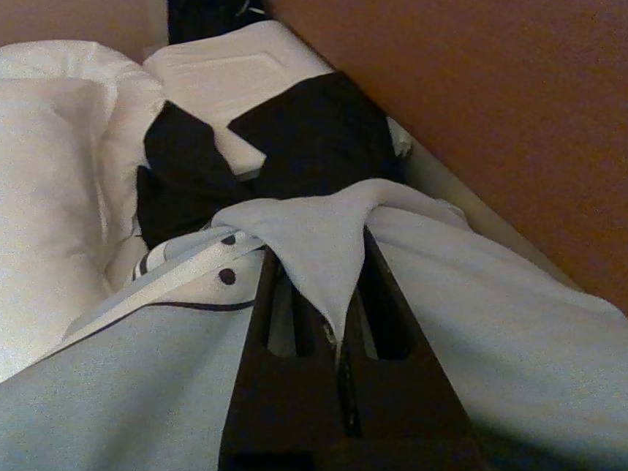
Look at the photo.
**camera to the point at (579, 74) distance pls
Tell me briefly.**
0.472 m from the camera.

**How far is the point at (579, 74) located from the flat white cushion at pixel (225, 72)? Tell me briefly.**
That's roughly 0.843 m.

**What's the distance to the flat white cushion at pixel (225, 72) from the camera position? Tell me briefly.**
Estimated at 1.130 m.

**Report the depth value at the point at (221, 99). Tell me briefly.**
I'd say 1.032 m.

